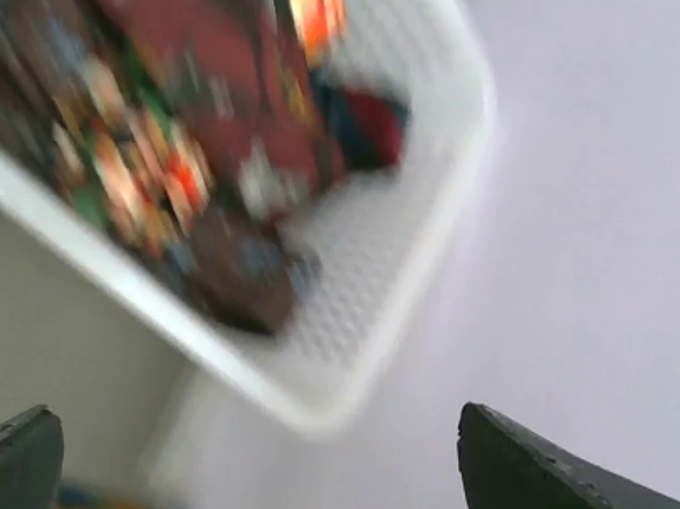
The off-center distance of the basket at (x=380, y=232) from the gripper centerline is 63 mm right.
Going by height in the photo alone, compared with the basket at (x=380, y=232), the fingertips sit lower.
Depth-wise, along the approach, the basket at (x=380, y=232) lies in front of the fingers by 202 mm.
